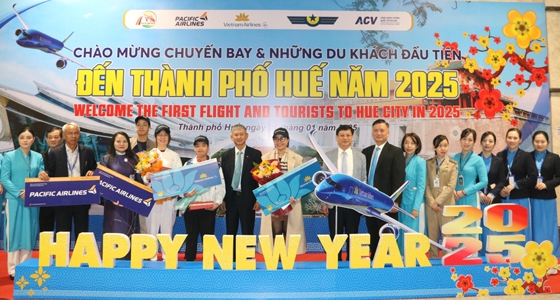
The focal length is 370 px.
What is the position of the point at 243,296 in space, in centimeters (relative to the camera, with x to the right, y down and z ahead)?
(-31, 126, 321)

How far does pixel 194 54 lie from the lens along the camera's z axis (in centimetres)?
427

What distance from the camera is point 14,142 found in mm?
4285

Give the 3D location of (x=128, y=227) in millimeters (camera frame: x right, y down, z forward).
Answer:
(-1493, 771, 3682)

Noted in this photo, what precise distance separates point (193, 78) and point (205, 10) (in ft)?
2.63

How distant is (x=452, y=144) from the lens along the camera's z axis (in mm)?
4355

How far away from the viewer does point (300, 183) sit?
137 inches

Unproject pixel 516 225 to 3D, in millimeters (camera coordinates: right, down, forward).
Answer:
(2151, 691, 3387)

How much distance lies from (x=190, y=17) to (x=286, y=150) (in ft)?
6.27

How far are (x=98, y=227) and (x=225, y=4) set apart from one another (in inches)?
119

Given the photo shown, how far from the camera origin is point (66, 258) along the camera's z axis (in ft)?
10.4

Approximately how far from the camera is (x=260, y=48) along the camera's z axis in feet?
14.1

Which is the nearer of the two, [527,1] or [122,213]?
[122,213]

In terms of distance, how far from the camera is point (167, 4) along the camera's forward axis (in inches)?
169

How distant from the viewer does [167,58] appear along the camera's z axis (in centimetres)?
426

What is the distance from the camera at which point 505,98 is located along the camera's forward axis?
434 cm

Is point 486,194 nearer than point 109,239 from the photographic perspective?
No

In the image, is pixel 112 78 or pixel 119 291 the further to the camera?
pixel 112 78

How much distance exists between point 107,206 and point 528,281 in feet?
13.3

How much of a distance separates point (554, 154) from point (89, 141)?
507 cm

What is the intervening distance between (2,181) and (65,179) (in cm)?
69
